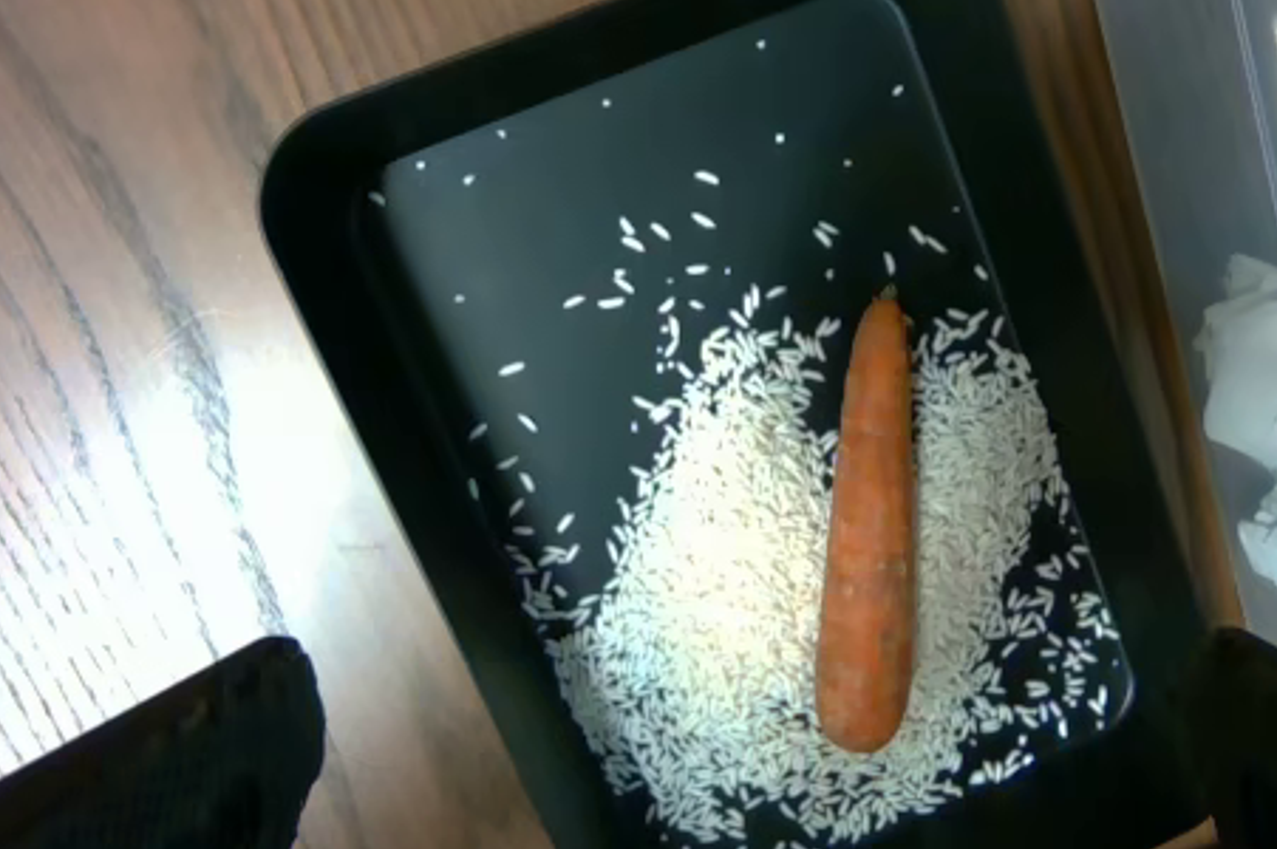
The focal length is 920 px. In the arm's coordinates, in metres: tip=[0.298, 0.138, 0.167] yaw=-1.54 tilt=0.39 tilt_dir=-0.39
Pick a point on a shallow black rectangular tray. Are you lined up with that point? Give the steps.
Shallow black rectangular tray: pixel (808, 69)
Where the gripper would land: (639, 414)
Offset right in the picture ≈ 0.048 m
Offset up in the picture ≈ 0.100 m
Picture right, in the arm's axes = (cos(yaw), sin(yaw)) = (cos(-1.54), sin(-1.54)) = (0.031, -1.000)
Picture up, in the arm's axes = (-sin(yaw), cos(yaw)) = (1.000, 0.031)
Move = offset right · picture right + offset up · picture up = 0.048 · (0.031, -1.000) + 0.100 · (1.000, 0.031) = (0.101, -0.045) m
Goal = tip + move = (0.298, 0.138) + (0.101, -0.045) = (0.399, 0.093) m
Length of the move = √(0.101² + (-0.045)²) = 0.111 m
Lined up (within 0.02 m)? 0.111 ≥ 0.02, so no
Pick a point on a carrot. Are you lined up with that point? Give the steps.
Carrot: pixel (865, 615)
Where the gripper would land: (639, 414)
Offset right in the picture ≈ 0.061 m
Offset up in the picture ≈ -0.053 m
Picture right, in the arm's axes = (cos(yaw), sin(yaw)) = (cos(-1.54), sin(-1.54)) = (0.031, -1.000)
Picture up, in the arm's axes = (-sin(yaw), cos(yaw)) = (1.000, 0.031)
Move = offset right · picture right + offset up · picture up = 0.061 · (0.031, -1.000) + (-0.053) · (1.000, 0.031) = (-0.051, -0.063) m
Goal = tip + move = (0.298, 0.138) + (-0.051, -0.063) = (0.247, 0.075) m
Length of the move = √((-0.051)² + (-0.063)²) = 0.081 m
Lined up (within 0.02 m)? 0.081 ≥ 0.02, so no
